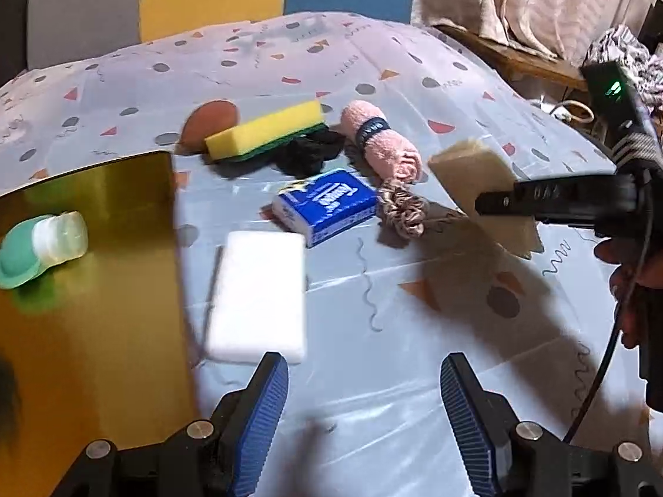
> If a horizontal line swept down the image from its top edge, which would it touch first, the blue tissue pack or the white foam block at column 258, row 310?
The blue tissue pack
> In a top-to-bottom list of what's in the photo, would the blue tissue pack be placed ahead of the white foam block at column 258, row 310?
Yes
